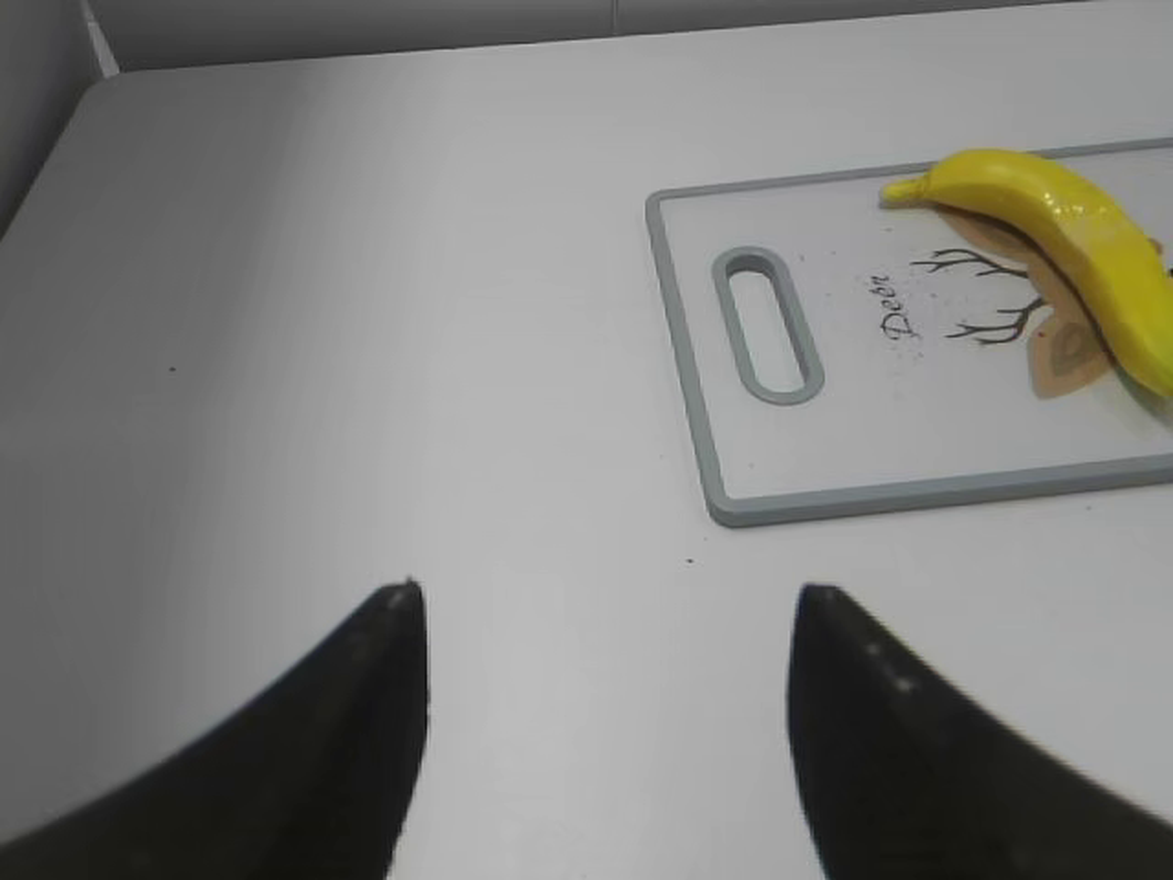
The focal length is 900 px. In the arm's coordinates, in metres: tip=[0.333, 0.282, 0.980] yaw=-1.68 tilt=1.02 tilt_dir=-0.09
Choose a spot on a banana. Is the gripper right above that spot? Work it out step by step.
Banana: pixel (1073, 239)
Where the gripper would land: below the picture
Gap right in the picture ≈ 0.223 m
Gap up in the picture ≈ 0.294 m
Picture right, in the arm's axes = (cos(yaw), sin(yaw)) = (cos(-1.68), sin(-1.68)) = (-0.109, -0.994)
Picture up, in the arm's axes = (-sin(yaw), cos(yaw)) = (0.994, -0.109)
Move = gap right * picture right + gap up * picture up = 0.223 * (-0.109, -0.994) + 0.294 * (0.994, -0.109) = (0.268, -0.254) m
New position = tip + move = (0.333, 0.282) + (0.268, -0.254) = (0.601, 0.028) m
Distance to move = sqrt(0.268^2 + (-0.254)^2) = 0.369 m
Lined up (within 0.02 m)? 0.369 >= 0.02, so no
